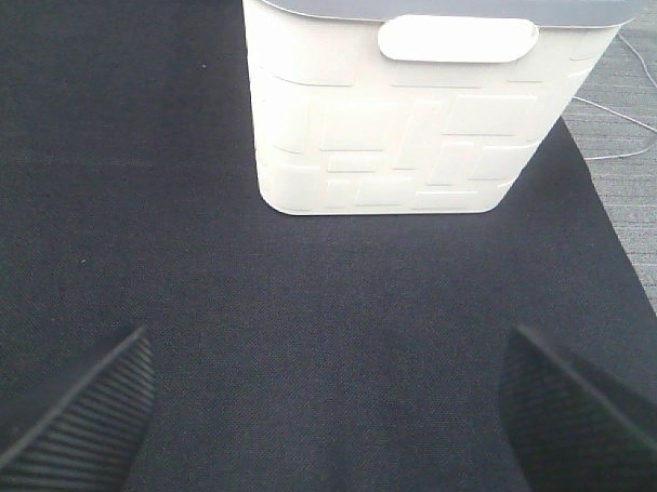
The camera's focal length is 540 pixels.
The camera sees the cream bin seen at (425, 103) at a depth of 343 mm.
The distance from the camera to the point at (636, 193) is 1544 mm.
Seen from the camera, the point at (524, 239) lies at a depth of 449 mm.
The point at (422, 121) sits 357 mm from the camera.
